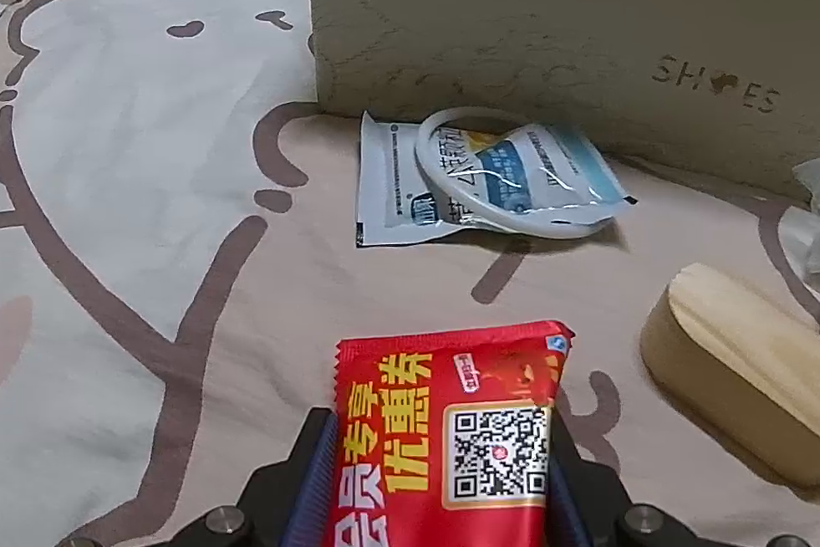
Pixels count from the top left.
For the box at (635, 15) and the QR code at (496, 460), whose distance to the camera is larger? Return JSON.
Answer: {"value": "box"}
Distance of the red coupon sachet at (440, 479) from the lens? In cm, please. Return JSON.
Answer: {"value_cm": 9.8}
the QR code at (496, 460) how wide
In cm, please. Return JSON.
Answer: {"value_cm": 2.1}
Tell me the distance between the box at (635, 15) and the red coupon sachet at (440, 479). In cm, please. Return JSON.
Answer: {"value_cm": 18.2}
